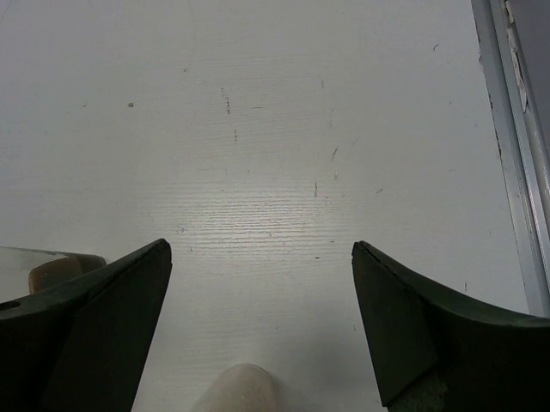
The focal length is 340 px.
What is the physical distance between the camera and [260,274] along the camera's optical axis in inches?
13.11

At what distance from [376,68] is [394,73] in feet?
0.06

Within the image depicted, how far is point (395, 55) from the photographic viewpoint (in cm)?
36.5

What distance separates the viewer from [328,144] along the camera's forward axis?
35.2cm

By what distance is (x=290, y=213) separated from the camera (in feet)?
1.12

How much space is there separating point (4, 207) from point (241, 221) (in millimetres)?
266

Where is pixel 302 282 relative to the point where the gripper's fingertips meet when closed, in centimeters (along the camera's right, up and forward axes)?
(3.2, -5.3, 17.9)

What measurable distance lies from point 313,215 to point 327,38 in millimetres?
203

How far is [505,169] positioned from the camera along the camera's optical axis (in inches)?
13.45

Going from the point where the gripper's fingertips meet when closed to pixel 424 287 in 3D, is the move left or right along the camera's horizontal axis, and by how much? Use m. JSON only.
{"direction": "right", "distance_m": 0.047}

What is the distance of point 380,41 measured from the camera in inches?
14.56

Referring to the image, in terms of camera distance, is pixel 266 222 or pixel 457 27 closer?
pixel 266 222

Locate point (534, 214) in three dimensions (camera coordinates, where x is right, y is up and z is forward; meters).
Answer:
(0.264, -0.003, 0.339)

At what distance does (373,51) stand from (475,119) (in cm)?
13.0

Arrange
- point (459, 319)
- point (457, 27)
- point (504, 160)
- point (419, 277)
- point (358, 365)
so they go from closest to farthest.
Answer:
point (459, 319)
point (419, 277)
point (358, 365)
point (504, 160)
point (457, 27)

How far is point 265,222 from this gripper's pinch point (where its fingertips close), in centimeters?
19.3

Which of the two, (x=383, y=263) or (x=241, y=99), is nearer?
(x=383, y=263)

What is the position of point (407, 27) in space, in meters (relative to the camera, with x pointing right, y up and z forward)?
(0.147, 0.205, 0.370)

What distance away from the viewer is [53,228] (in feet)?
1.18

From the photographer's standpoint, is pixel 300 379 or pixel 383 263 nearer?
pixel 383 263

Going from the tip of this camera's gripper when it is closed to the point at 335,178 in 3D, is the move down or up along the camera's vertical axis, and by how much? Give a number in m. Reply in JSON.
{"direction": "up", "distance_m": 0.050}

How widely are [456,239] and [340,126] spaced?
0.16 meters

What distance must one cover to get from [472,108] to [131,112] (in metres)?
0.37

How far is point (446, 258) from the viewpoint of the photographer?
12.68 inches

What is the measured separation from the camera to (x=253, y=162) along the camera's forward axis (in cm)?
35.5

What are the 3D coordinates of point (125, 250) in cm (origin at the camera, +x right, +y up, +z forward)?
(-15.6, -4.1, 34.8)

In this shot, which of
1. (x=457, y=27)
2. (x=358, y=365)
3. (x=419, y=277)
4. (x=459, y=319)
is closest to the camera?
(x=459, y=319)
